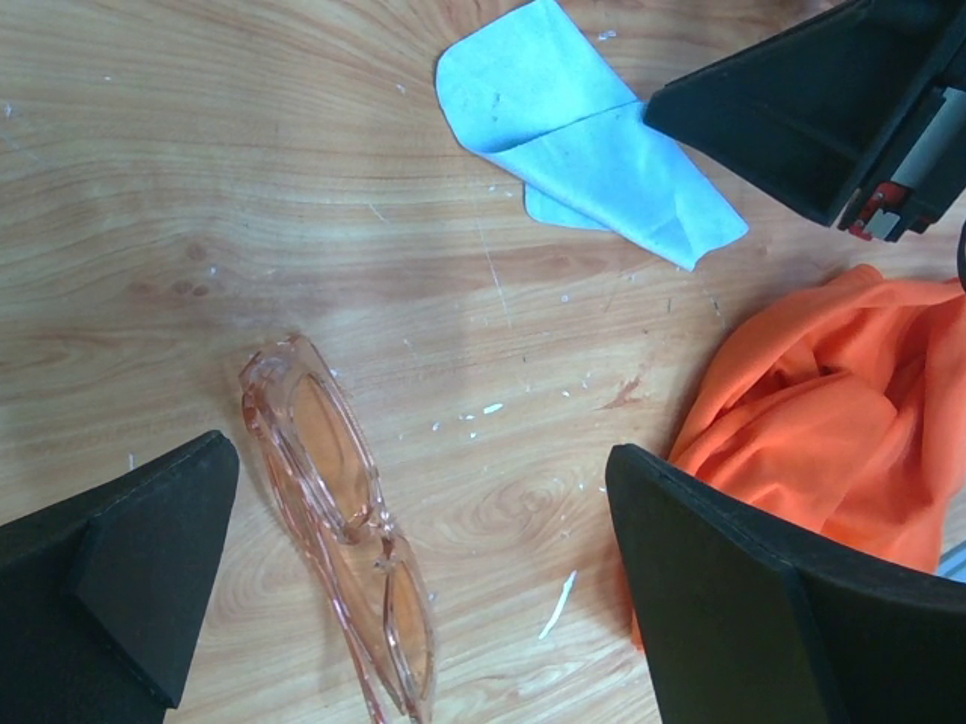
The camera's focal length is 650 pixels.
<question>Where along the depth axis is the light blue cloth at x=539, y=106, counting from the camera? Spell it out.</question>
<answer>Two hundred forty millimetres.</answer>
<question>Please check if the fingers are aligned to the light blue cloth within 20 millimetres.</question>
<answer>No.</answer>
